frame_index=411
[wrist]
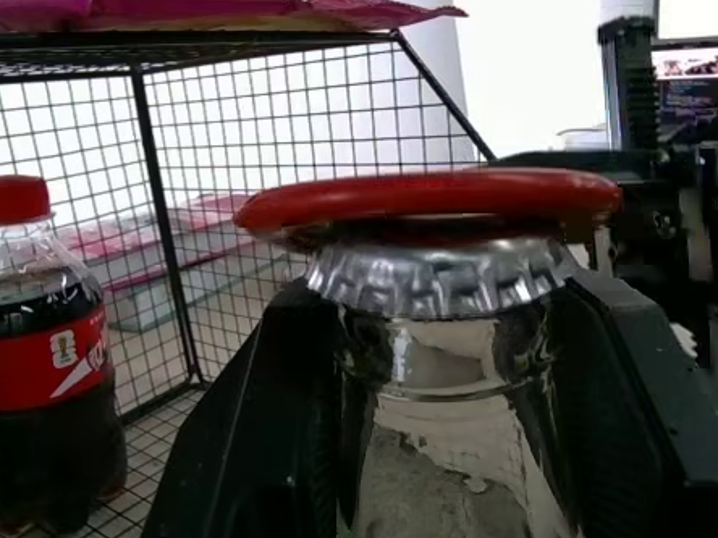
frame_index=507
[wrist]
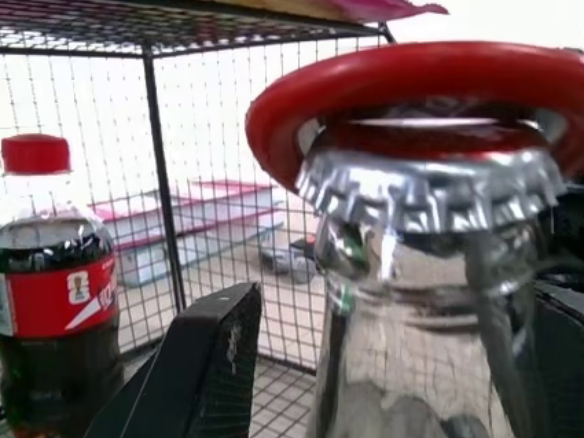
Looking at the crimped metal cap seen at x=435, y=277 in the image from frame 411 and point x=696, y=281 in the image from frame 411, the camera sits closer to the crimped metal cap seen at x=435, y=277 in the image from frame 411.
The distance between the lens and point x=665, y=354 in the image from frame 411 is seven centimetres.
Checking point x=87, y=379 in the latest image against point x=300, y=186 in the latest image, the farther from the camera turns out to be point x=87, y=379 in the latest image.
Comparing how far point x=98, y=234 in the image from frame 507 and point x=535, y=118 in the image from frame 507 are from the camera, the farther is point x=98, y=234 in the image from frame 507.
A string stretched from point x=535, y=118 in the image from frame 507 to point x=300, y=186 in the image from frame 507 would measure three centimetres.
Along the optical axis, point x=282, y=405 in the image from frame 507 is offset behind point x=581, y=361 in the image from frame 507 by twenty-five centimetres.
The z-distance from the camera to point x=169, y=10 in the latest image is eighteen centimetres.
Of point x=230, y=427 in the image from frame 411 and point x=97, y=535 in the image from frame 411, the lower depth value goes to point x=230, y=427 in the image from frame 411.
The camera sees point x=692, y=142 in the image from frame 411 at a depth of fifteen centimetres.
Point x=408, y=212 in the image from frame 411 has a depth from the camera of seven centimetres.
